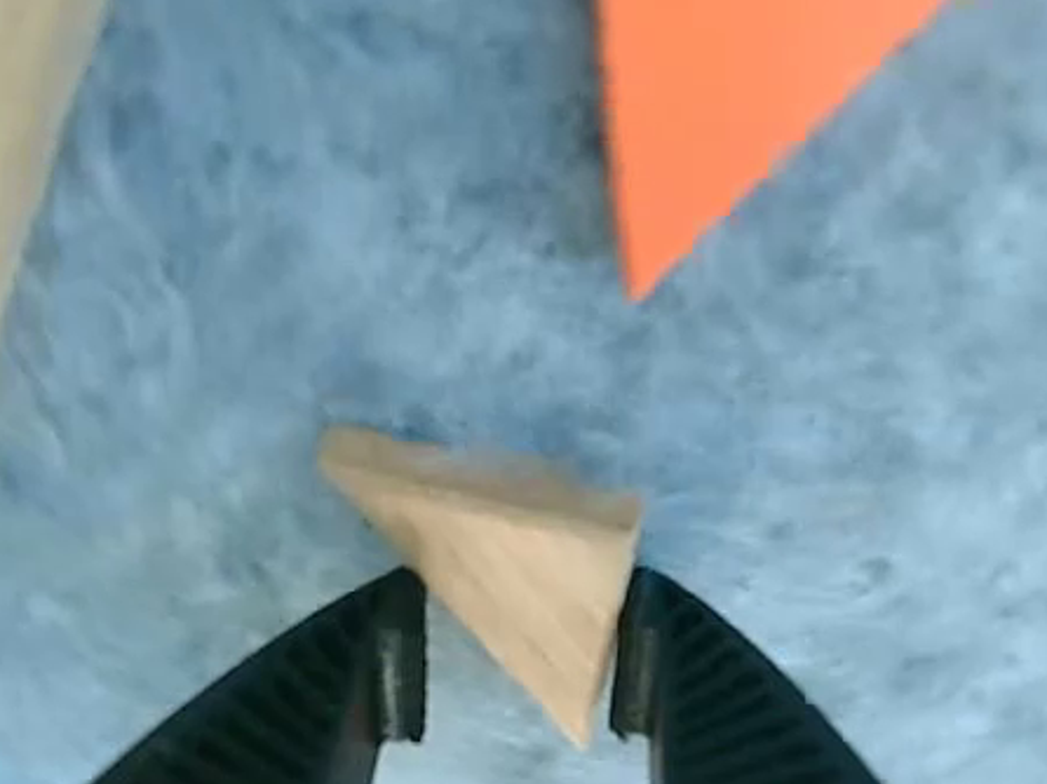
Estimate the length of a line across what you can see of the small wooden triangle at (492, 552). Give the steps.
Actual size ≈ 2.1 cm
Endpoints: (441, 600), (573, 477)
Size in the image = √((573 - 441)² + (600 - 477)²) = 180 px
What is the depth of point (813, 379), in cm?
10.4
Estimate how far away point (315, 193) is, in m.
0.100
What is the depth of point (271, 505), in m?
0.123
